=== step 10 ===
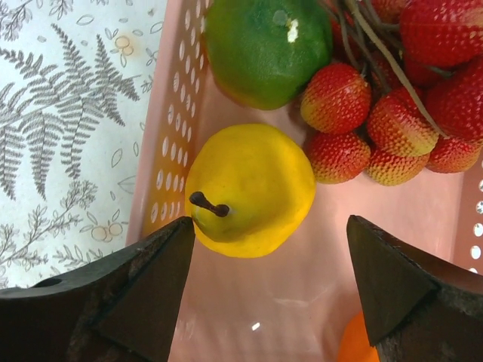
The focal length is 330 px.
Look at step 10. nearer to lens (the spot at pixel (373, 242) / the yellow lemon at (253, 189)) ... The spot at pixel (373, 242).
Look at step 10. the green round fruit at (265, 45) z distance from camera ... 0.166 m.
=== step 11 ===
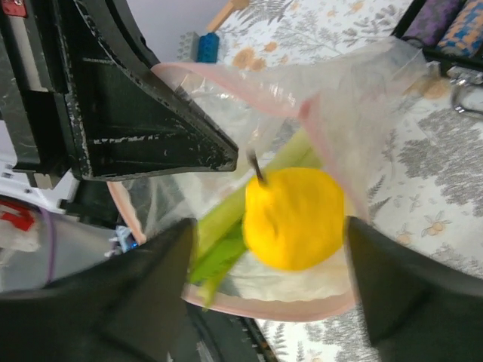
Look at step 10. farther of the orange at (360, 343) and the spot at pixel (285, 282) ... The spot at pixel (285, 282).
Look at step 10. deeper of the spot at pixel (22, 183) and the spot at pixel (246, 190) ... The spot at pixel (22, 183).
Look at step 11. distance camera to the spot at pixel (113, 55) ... 0.148 m.
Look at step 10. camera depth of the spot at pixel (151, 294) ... 0.102 m.
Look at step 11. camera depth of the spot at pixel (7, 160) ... 0.408 m.
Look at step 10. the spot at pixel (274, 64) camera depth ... 0.168 m.
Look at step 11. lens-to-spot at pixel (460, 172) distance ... 0.320 m.
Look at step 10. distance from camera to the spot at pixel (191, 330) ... 0.210 m.
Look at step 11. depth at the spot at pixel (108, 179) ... 0.183 m.
